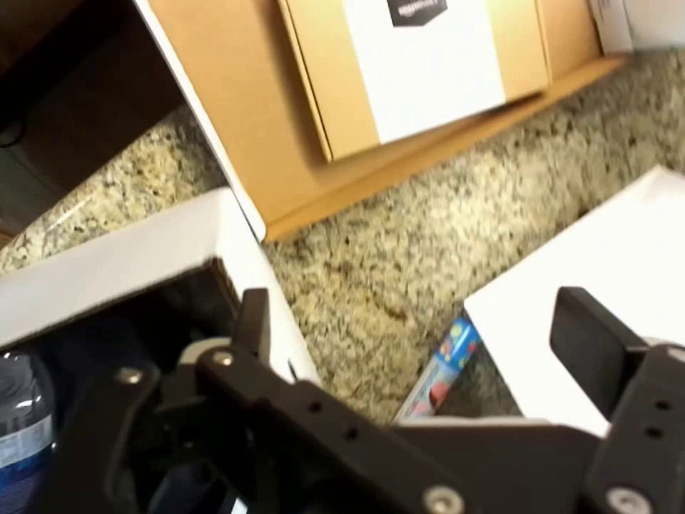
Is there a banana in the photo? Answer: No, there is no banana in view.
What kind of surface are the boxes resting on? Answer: A speckled, granite-like countertop
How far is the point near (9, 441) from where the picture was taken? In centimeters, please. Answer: 32.6 centimetres
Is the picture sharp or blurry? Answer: The picture is somewhat blurry, with soft edges and little fine detail.
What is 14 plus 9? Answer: 23
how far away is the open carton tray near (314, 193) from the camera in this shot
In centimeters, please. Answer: 51.4 centimetres
